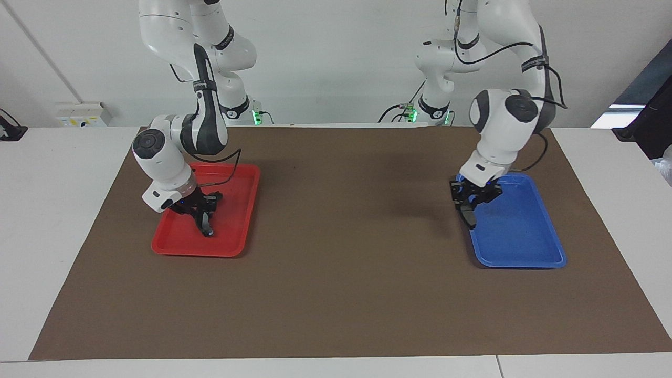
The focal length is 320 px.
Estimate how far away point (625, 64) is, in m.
1.81
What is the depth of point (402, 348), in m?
0.79
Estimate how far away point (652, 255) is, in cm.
96.8
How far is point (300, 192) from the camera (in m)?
1.07
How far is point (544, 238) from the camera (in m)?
0.98
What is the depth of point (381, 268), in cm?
91.8
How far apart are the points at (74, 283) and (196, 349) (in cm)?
39.9
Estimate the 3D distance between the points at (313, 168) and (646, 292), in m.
1.04
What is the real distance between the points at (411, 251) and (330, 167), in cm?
40.0
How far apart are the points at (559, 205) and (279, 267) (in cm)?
92.2
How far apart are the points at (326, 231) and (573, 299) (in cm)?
70.4
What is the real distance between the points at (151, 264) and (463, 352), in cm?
86.5
